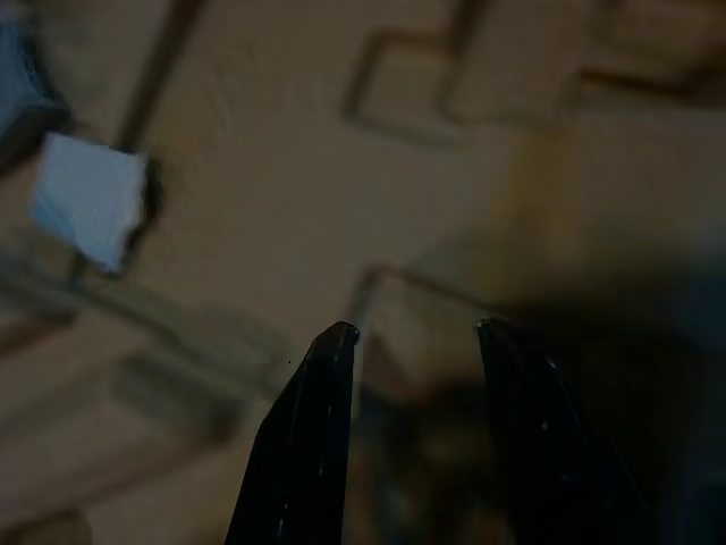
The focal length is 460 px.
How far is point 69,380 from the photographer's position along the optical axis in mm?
143

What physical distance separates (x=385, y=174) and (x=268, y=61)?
0.173 ft

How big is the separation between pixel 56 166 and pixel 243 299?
76 millimetres

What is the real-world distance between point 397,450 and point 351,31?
122mm

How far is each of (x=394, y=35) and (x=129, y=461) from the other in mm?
149

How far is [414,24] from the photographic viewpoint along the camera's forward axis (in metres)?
0.136

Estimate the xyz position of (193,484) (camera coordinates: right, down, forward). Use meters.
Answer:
(-0.051, 0.061, 0.130)

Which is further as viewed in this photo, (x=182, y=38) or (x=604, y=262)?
(x=182, y=38)

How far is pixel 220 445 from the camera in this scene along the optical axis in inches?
5.12

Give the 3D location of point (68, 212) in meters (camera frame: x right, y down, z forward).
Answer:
(-0.095, -0.018, 0.144)

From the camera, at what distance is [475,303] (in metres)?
0.123

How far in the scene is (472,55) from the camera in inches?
5.21

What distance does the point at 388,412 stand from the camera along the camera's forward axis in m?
0.123

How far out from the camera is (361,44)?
0.452 feet

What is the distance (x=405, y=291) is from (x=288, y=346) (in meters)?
0.036

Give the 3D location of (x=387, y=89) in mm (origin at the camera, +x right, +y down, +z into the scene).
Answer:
(5, -53, 134)

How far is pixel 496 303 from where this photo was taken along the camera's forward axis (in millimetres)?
121

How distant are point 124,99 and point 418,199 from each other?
4.10 inches

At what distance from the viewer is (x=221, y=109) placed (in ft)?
0.470
